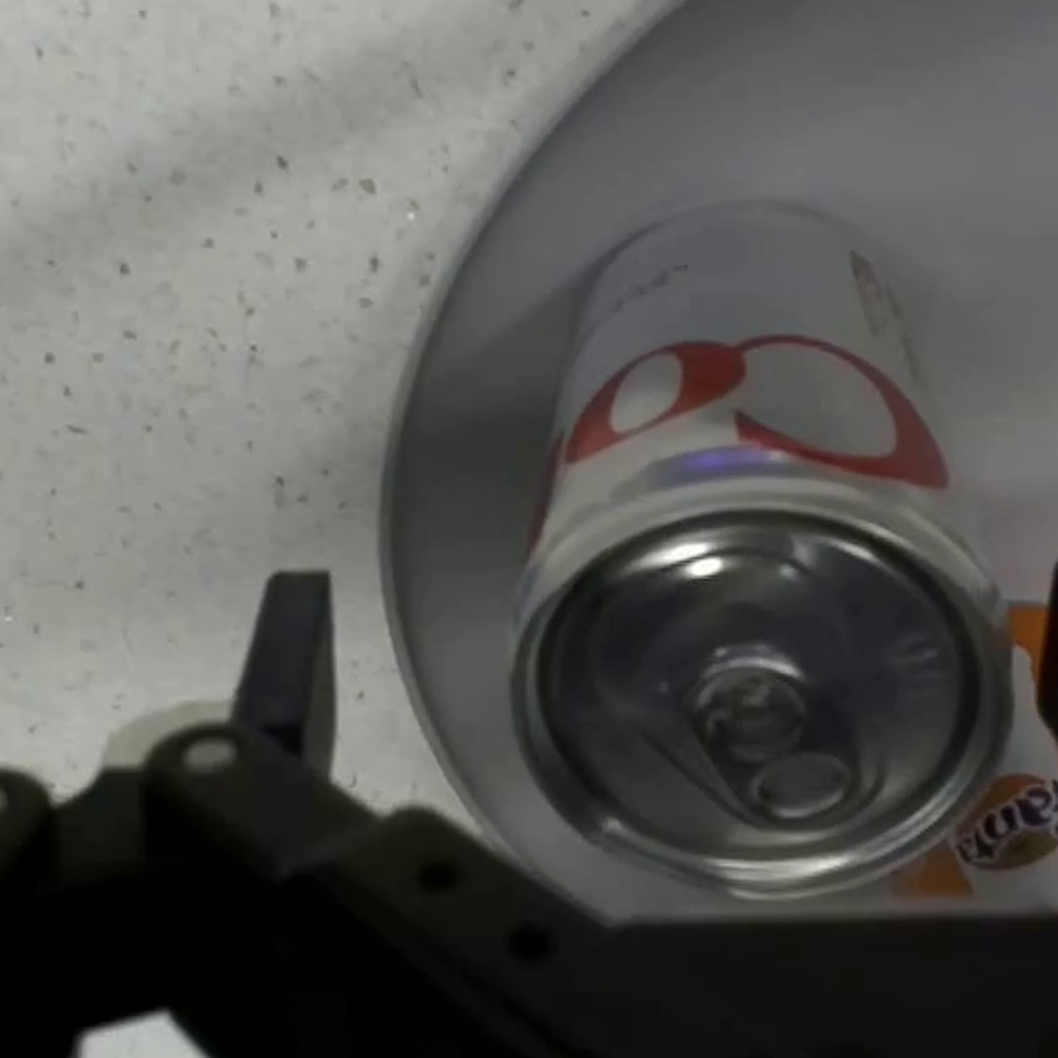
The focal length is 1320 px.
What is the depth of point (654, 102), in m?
0.212
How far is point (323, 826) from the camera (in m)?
0.100
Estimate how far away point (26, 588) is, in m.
0.291
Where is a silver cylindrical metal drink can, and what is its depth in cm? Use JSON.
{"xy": [763, 616], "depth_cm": 14.2}
